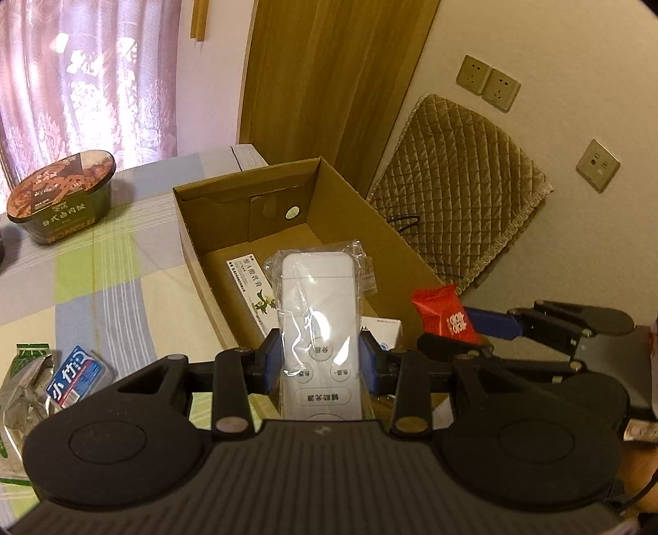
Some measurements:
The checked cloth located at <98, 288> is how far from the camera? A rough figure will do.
35 centimeters
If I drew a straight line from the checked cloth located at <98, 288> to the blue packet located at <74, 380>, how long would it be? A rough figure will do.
15 centimeters
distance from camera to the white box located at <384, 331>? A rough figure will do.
34 centimeters
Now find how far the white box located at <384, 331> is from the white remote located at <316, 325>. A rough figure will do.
22 centimeters
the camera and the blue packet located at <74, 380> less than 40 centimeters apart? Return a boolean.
True
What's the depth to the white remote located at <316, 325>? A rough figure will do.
14 centimeters
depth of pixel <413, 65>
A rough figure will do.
72 centimeters
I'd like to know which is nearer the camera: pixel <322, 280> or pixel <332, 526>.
Pixel <332, 526>
